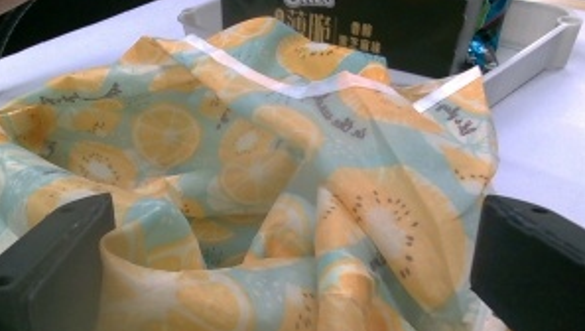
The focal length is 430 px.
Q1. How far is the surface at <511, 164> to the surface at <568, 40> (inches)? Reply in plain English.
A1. The estimated distance from the surface at <568, 40> to the surface at <511, 164> is 5.4 in.

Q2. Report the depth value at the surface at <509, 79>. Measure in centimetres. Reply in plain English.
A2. Looking through the camera, the surface at <509, 79> is about 32.2 cm away.

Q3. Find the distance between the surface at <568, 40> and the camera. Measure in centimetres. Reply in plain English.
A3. The z-distance from the camera to the surface at <568, 40> is 34.9 cm.

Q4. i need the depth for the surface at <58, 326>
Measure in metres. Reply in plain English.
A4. The distance between the lens and the surface at <58, 326> is 0.063 m.

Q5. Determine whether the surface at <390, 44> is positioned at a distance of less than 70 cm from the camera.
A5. Yep

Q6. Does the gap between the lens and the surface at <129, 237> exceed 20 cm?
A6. Nope

